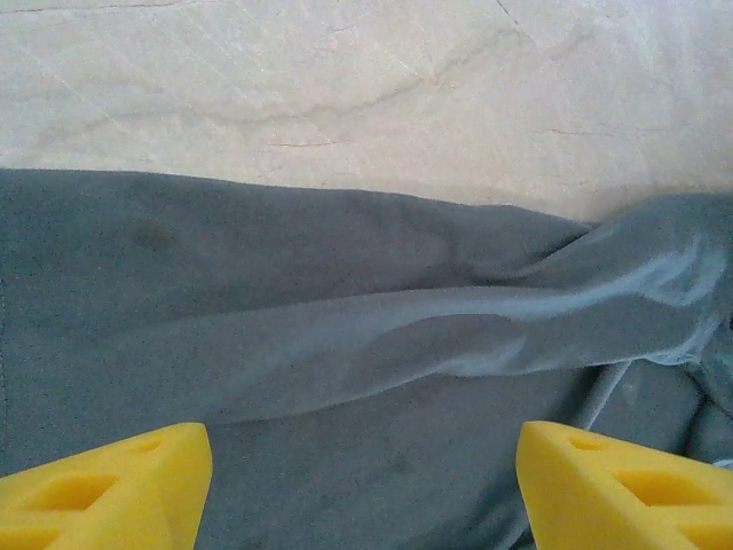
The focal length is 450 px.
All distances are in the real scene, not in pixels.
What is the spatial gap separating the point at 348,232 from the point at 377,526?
139 mm

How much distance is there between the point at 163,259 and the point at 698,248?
313 mm

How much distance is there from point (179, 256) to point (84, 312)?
1.61 inches

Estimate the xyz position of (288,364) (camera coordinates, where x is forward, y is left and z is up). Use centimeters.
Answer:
(19.8, 3.2, -3.9)

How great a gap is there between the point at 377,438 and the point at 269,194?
0.123 m

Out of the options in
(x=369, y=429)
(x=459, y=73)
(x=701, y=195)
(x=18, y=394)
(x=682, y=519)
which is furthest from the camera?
(x=701, y=195)

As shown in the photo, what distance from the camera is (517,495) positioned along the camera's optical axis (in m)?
0.235

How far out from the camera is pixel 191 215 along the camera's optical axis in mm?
187

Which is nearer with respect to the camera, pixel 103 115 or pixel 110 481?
pixel 110 481

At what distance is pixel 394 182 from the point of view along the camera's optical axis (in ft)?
0.735

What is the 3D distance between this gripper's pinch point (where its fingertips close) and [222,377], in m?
0.112

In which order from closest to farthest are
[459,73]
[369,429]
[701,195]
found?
[369,429] → [459,73] → [701,195]

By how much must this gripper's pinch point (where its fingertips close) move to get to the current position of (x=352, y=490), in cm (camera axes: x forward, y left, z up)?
(11.4, 0.4, -6.4)

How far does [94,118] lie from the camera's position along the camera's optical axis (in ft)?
0.578

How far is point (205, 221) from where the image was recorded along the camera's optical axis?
0.622 ft

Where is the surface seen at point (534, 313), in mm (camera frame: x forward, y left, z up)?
(244, -95, -20)

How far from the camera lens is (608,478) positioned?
67mm

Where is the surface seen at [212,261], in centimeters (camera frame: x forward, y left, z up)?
(19.0, 6.2, 0.6)

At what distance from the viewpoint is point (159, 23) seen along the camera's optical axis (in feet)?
0.612

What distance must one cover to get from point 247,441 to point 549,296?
169mm

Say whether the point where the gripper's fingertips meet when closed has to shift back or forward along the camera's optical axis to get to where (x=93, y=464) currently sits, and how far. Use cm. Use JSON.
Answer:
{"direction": "back", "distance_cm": 2.1}

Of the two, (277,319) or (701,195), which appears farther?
(701,195)

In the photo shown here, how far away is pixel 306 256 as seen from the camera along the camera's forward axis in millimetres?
205

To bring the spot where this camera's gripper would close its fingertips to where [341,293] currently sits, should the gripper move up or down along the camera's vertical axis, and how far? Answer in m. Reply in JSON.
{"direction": "up", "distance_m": 0.027}

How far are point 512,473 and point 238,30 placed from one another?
0.844ft

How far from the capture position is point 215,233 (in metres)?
0.191

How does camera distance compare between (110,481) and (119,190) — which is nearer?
(110,481)
